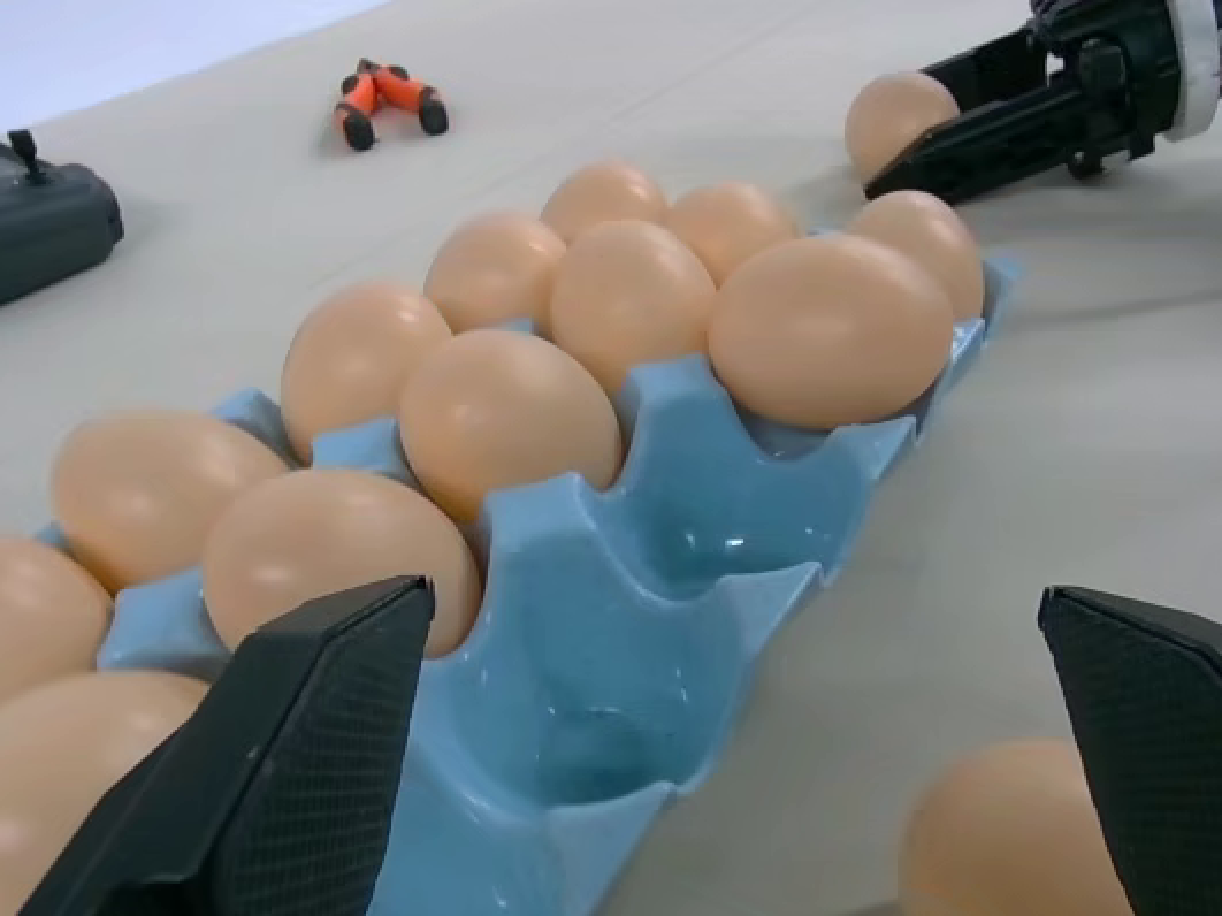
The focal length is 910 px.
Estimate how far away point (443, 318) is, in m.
0.203
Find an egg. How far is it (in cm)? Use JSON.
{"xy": [831, 332], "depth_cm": 17.7}
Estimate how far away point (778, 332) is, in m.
0.180
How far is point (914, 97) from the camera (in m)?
0.308
